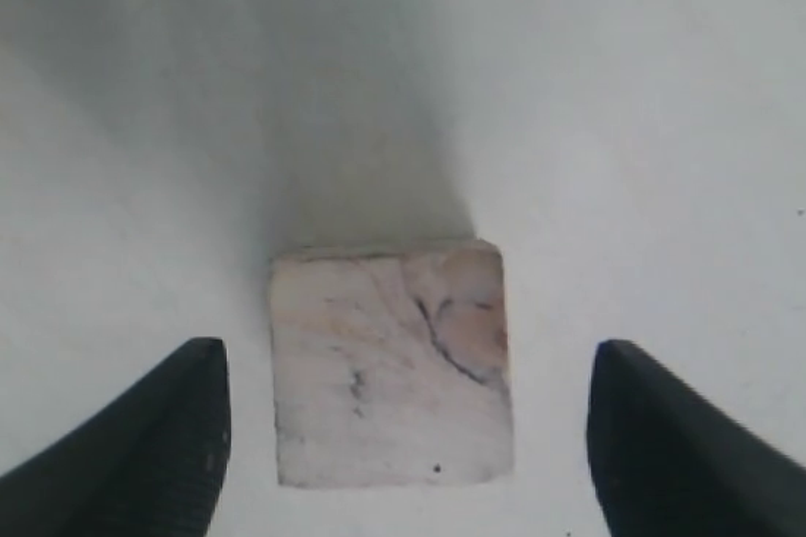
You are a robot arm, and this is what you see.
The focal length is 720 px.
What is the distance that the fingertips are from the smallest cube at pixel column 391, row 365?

0.4 centimetres

